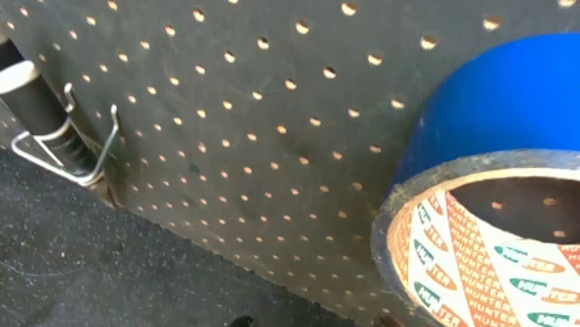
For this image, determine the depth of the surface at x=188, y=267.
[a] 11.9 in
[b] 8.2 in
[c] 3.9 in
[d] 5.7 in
[a] 11.9 in
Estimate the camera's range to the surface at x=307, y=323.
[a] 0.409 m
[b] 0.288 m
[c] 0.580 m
[b] 0.288 m
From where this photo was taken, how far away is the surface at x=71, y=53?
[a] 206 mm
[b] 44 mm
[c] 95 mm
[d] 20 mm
[a] 206 mm
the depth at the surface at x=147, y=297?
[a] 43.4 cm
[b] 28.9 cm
[b] 28.9 cm
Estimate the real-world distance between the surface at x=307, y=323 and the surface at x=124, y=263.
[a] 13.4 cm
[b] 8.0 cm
[a] 13.4 cm
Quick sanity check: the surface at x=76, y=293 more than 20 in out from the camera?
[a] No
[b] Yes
[a] No
